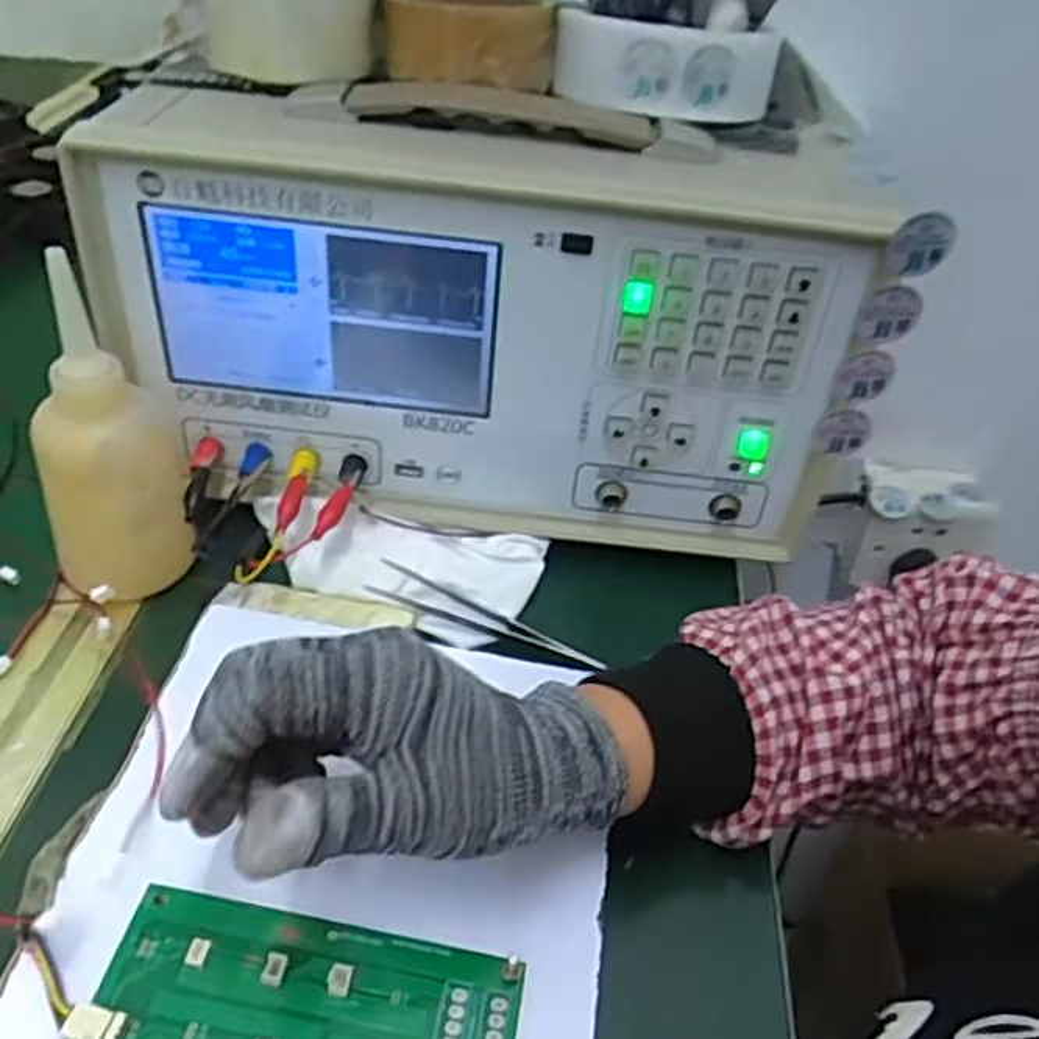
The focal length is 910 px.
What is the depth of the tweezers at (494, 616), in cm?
44.1
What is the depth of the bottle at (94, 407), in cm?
41.4
